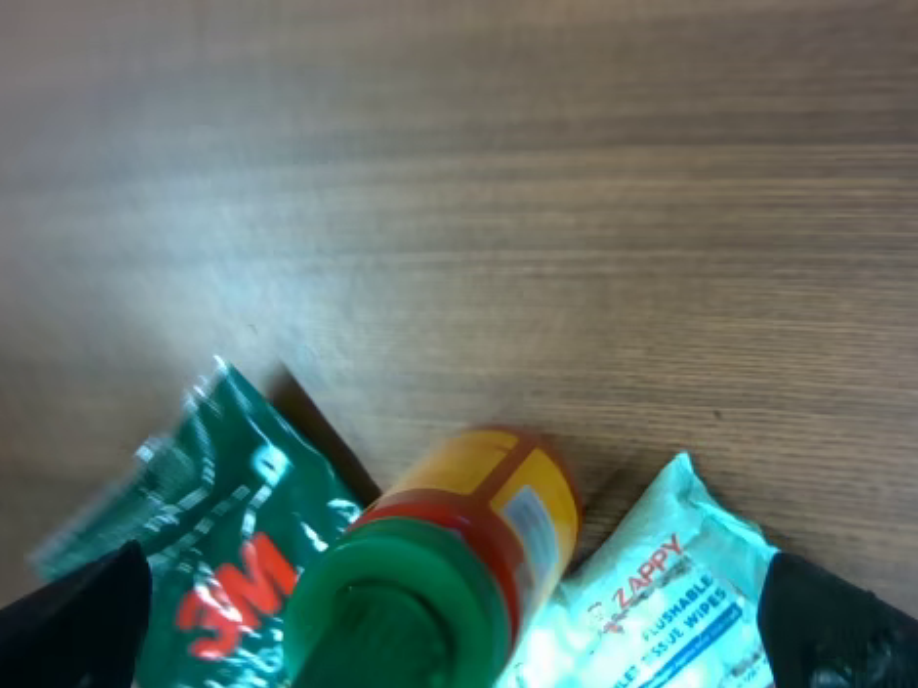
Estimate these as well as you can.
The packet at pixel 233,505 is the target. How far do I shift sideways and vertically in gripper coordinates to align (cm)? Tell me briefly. Go 9.6 centimetres to the left and 10.3 centimetres down.
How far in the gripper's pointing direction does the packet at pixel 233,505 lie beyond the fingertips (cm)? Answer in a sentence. Along the gripper's pointing direction, the packet at pixel 233,505 lies ahead of the fingertips by 14.7 centimetres.
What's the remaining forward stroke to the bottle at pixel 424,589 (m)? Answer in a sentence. The approach depth from the fingertips to the bottle at pixel 424,589 is about 0.034 metres.
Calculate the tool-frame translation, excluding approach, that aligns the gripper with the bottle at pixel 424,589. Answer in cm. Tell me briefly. You'd move 0.7 centimetres to the left and 3.6 centimetres down.
